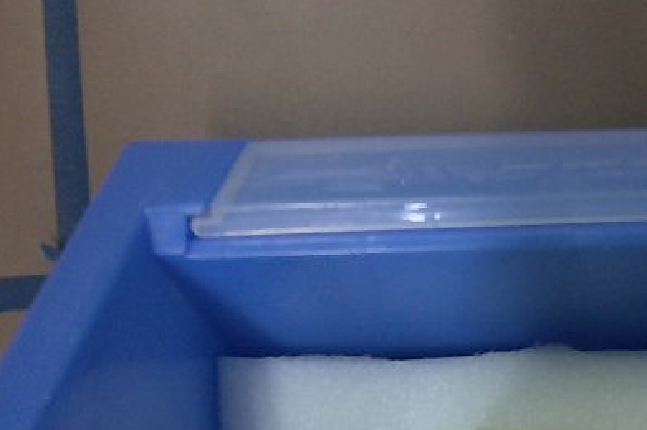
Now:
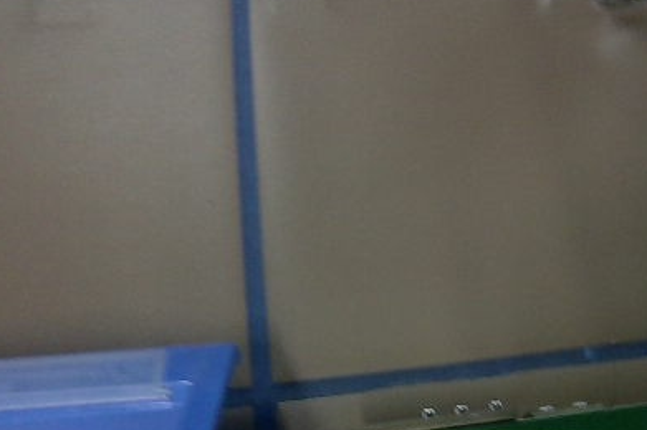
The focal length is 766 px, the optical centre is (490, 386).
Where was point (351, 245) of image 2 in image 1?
out of view
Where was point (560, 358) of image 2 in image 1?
out of view
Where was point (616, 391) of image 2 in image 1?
out of view
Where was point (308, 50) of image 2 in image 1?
out of view
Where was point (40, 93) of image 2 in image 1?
out of view
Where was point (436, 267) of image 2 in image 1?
out of view
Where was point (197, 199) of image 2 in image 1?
out of view
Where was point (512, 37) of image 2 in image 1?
out of view
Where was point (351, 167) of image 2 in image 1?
out of view
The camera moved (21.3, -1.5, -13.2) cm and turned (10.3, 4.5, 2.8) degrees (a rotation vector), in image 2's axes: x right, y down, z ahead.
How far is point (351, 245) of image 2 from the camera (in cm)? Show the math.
Same point in image 1: out of view, so can't triangulate
Estimated depth ≈ 39.6 cm
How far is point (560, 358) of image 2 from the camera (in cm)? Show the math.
Same point in image 1: out of view, so can't triangulate
Estimated depth ≈ 39.4 cm
